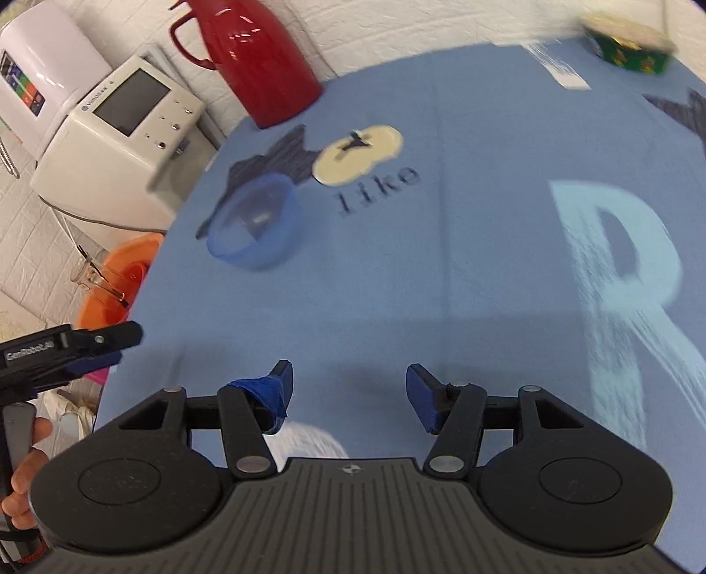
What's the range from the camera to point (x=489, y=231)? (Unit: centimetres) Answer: 23 centimetres
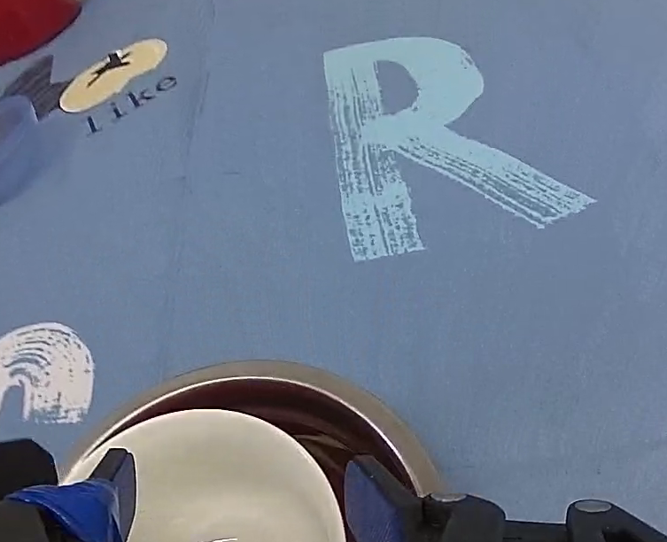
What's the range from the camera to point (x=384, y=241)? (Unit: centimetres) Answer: 31 centimetres
